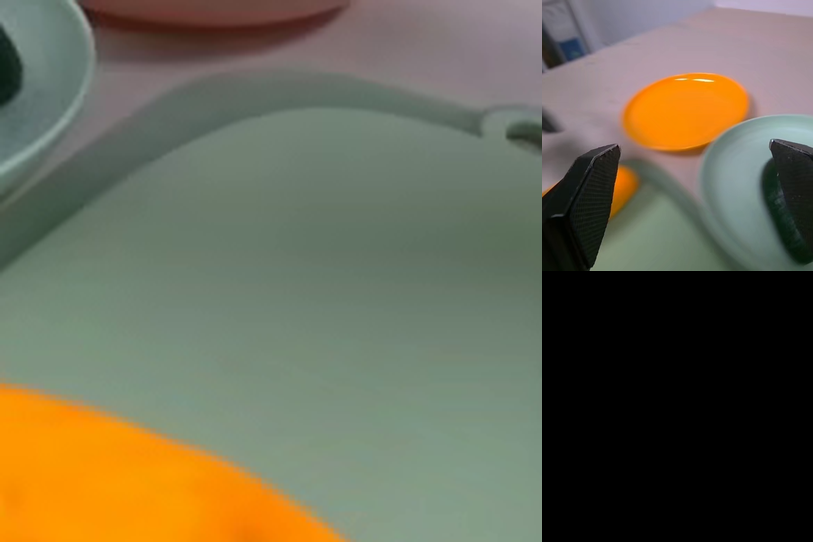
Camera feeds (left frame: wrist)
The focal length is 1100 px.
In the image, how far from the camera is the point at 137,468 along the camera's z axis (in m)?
0.143

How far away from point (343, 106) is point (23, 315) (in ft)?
0.470

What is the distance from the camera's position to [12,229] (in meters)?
0.266

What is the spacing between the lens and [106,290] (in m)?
0.255

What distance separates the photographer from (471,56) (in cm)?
39.5

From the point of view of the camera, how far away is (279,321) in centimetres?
25.8

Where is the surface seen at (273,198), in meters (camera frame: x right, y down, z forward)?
(0.000, -0.019, 0.300)

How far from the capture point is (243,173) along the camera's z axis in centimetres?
30.7

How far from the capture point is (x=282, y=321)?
0.259 m

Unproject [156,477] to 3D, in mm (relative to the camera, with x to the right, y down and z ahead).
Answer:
(-15, 27, 143)

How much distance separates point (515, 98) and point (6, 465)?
27.4 centimetres

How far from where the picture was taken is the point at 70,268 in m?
0.259

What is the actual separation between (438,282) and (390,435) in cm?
6.0

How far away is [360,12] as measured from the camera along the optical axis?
1.344 feet

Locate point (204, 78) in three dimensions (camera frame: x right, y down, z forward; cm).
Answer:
(-2.1, -5.9, 34.4)
